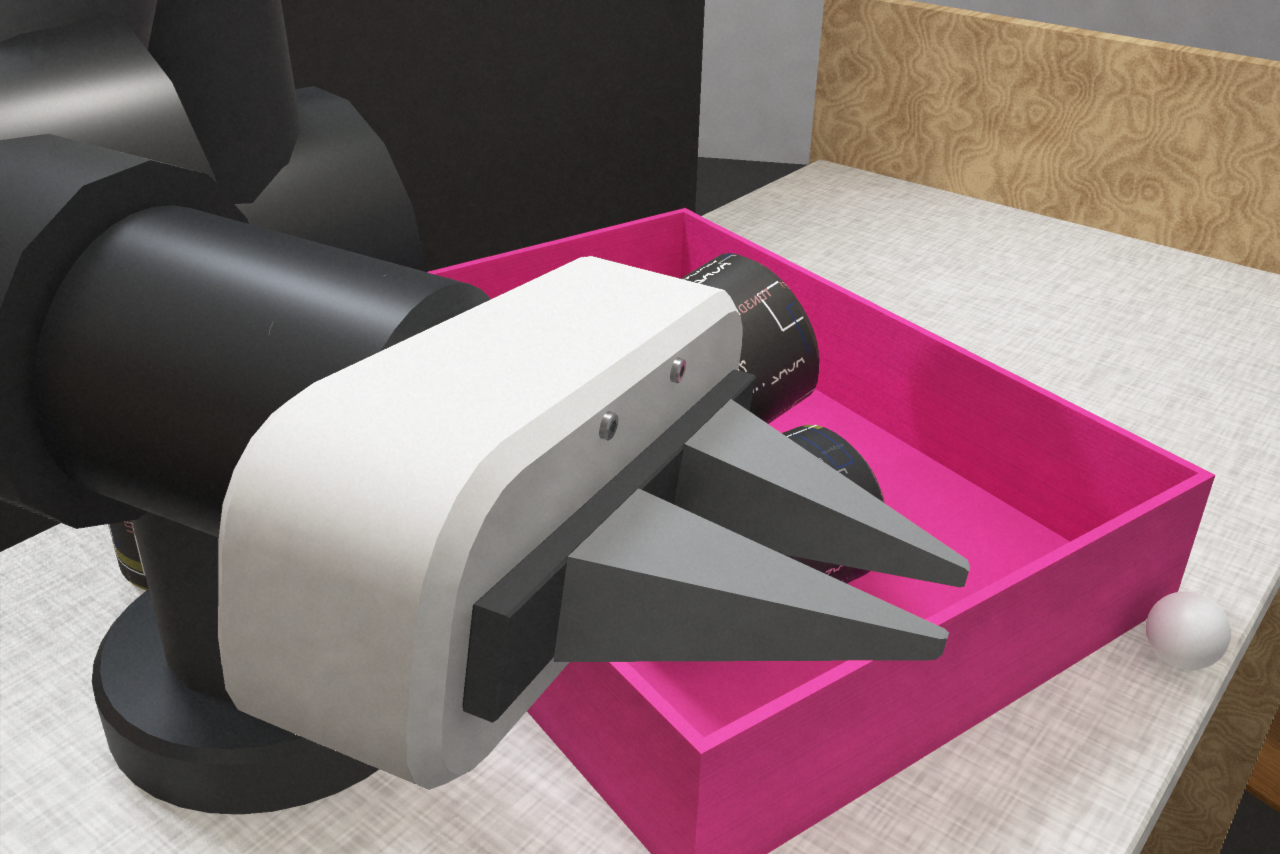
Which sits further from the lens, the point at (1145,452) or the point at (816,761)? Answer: the point at (1145,452)
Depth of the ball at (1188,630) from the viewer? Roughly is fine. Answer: 21 inches
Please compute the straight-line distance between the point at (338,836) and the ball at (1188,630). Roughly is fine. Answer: 15 inches
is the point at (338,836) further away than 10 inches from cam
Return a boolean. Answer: true
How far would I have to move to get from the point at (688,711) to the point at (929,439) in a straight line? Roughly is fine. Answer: 10 inches
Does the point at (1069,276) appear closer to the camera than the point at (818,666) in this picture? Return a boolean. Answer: false
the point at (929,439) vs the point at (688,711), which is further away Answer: the point at (929,439)
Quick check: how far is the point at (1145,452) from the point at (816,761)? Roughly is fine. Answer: 10 inches
